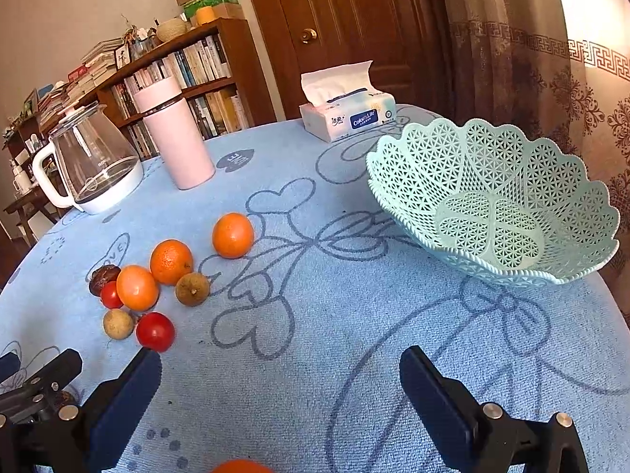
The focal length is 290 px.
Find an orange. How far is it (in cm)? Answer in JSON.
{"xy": [170, 257], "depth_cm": 23.5}
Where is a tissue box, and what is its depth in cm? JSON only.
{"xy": [364, 107], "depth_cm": 36.8}
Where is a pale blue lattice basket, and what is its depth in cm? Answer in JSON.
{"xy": [508, 209], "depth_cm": 20.2}
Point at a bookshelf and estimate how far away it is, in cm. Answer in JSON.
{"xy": [247, 80], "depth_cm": 104.3}
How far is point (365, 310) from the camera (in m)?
0.183
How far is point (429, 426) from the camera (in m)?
0.077
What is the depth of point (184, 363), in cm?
18.9
